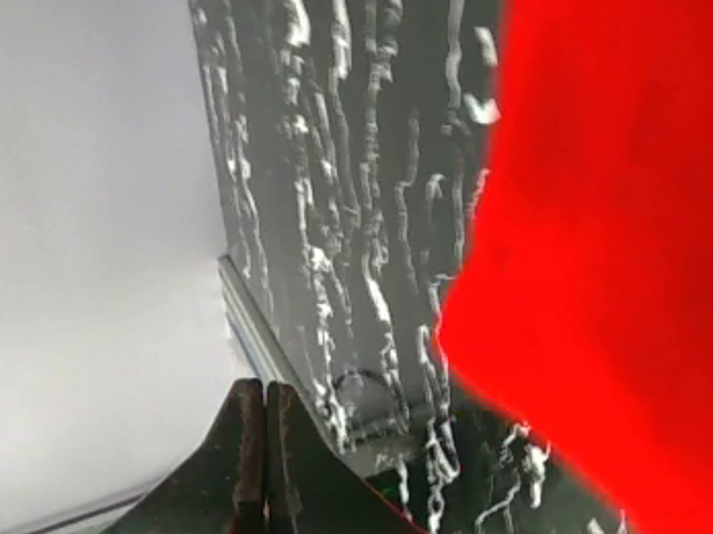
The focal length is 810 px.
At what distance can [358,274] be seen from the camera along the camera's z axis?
1.317ft

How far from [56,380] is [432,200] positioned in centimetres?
61.0

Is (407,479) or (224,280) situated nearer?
(407,479)

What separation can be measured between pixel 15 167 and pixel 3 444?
0.323 meters

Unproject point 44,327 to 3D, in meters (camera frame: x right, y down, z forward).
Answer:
(-0.302, 0.058, 0.751)

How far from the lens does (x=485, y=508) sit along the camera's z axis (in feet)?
1.091

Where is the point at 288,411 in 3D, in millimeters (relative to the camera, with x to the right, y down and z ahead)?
(-10, 22, 121)

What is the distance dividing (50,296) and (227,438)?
0.683 metres

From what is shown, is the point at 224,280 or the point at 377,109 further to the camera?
the point at 224,280

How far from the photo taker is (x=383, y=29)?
298 mm

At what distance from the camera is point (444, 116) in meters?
0.272

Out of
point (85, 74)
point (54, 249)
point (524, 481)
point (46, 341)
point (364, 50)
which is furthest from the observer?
point (46, 341)

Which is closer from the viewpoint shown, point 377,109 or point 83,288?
point 377,109

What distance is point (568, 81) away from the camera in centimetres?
15.9

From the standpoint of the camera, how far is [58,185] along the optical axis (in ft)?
2.213

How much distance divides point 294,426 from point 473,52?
6.38 inches

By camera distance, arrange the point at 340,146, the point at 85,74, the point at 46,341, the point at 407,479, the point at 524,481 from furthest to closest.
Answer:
the point at 46,341
the point at 85,74
the point at 407,479
the point at 340,146
the point at 524,481

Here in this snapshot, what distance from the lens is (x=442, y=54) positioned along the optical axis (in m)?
0.262

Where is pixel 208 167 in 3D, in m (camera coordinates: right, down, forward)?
(-0.135, -0.090, 0.724)

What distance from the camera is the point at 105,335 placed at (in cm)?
78.6

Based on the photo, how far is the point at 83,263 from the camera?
2.391ft

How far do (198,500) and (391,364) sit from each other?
308mm

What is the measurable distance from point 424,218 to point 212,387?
618 mm
